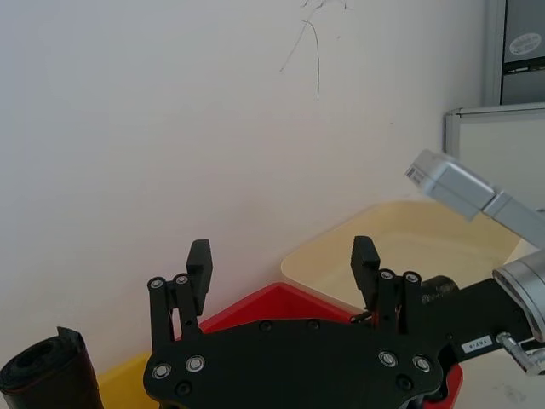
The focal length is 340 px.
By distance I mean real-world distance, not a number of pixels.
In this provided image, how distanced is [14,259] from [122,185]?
4.33 inches

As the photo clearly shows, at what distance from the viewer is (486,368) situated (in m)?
0.36

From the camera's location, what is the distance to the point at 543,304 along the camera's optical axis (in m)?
0.22

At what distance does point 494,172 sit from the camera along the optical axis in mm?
736

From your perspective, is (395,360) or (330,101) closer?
(395,360)

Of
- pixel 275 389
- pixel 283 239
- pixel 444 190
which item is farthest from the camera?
pixel 283 239

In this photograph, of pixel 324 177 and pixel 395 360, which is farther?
pixel 324 177

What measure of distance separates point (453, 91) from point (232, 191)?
0.67 meters

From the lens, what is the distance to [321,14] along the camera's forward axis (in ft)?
1.57

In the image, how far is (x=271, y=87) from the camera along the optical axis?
1.449ft

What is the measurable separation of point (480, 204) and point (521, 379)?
273mm

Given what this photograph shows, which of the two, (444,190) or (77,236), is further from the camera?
(77,236)

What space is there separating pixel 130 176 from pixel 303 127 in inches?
10.16

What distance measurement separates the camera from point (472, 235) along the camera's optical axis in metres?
0.57

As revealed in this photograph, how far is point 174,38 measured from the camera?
34.8 cm

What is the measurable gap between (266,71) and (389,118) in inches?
12.11

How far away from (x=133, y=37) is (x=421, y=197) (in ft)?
2.19

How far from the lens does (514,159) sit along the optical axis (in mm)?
704

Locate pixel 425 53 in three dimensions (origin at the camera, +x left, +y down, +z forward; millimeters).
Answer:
(-318, -314, 686)

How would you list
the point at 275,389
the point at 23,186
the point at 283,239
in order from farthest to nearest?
the point at 283,239, the point at 23,186, the point at 275,389

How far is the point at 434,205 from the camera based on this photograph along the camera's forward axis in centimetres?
61.5

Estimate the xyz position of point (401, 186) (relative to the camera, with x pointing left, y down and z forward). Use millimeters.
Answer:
(-273, -40, 703)

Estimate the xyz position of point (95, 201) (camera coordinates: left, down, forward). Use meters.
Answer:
(0.170, -0.004, 0.322)
